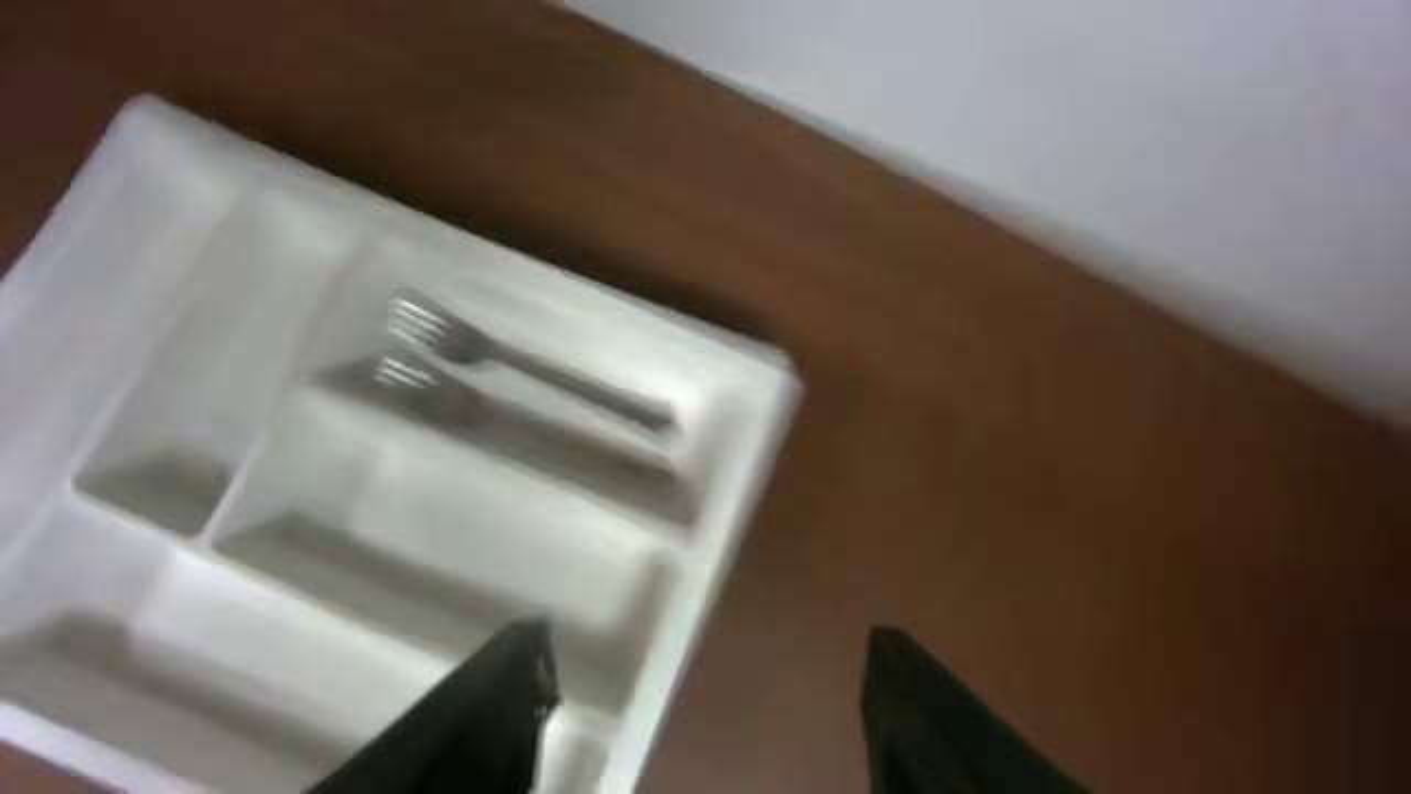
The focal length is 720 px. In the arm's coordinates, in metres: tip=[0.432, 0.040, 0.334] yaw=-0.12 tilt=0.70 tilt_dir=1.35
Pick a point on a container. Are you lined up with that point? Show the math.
Container: at (728, 477)
Where the gripper would land if lowered straight down: (649, 602)
Gap right in the image ~ 0.042 m
Gap up in the image ~ 0.070 m
Image right, in the arm's axes = (cos(yaw), sin(yaw)) = (cos(-0.12), sin(-0.12)) = (0.993, -0.120)
Image up, in the arm's axes = (-sin(yaw), cos(yaw)) = (0.120, 0.993)
Move = gap right * image right + gap up * image up = 0.042 * (0.993, -0.120) + 0.070 * (0.120, 0.993) = (0.050, 0.064) m
Target = tip + move = (0.432, 0.040) + (0.050, 0.064) = (0.482, 0.104) m
Length of the move = sqrt(0.050**2 + 0.064**2) = 0.081 m
Lined up (within 0.02 m)? 0.081 >= 0.02, so no
